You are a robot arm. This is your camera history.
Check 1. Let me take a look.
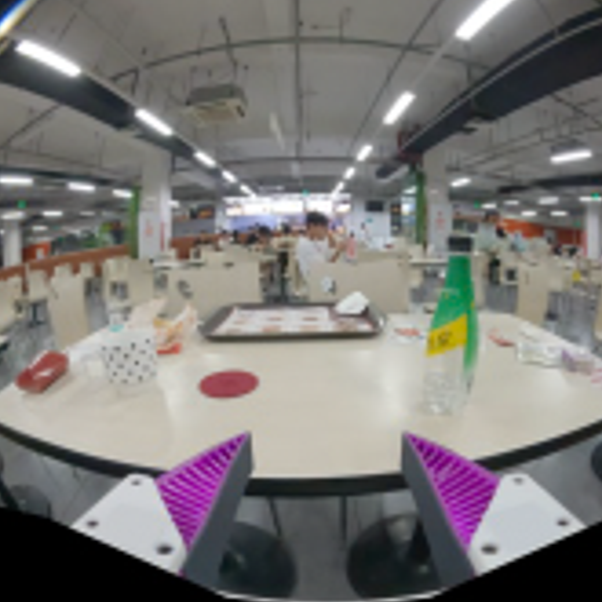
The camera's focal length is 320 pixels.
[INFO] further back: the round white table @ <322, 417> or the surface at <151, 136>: surface at <151, 136>
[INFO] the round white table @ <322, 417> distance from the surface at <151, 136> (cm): 543
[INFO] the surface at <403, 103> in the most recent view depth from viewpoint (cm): 325
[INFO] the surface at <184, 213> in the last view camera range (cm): 752
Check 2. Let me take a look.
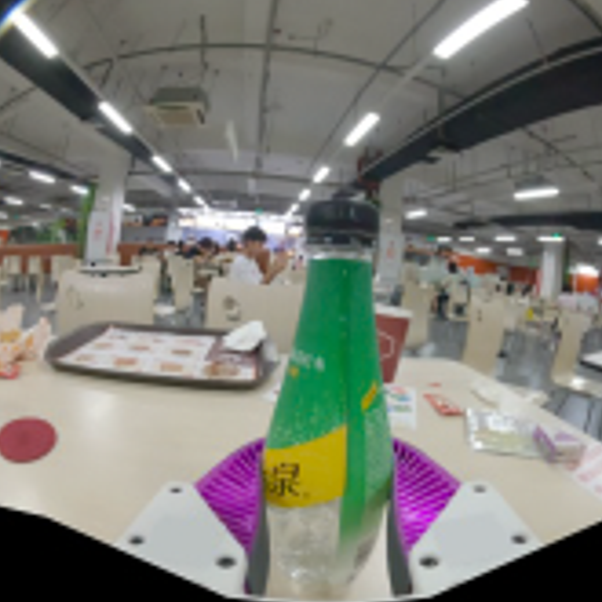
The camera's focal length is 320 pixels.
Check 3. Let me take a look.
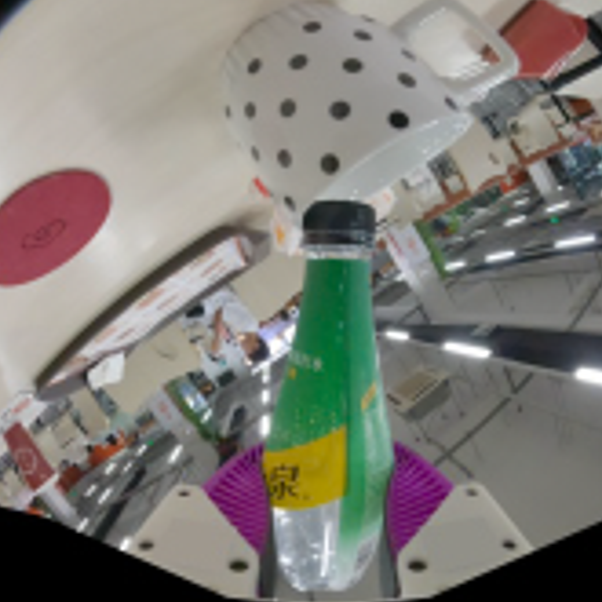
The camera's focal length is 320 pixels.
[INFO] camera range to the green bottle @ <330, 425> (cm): 10
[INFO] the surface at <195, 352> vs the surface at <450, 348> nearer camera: surface at <195, 352>
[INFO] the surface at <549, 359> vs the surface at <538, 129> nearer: surface at <538, 129>
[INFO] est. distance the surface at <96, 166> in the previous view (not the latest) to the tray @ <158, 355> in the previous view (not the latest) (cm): 761
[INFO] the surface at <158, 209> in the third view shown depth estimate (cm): 21
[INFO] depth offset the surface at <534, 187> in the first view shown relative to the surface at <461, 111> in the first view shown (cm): 238
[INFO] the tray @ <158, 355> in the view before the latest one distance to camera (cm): 51
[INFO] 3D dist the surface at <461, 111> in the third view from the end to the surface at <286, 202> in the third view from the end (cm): 467
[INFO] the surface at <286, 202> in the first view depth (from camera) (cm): 740
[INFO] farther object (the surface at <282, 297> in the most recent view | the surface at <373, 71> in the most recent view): surface at <282, 297> in the most recent view
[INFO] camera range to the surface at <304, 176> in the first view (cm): 751
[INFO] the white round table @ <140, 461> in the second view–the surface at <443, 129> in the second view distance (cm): 461
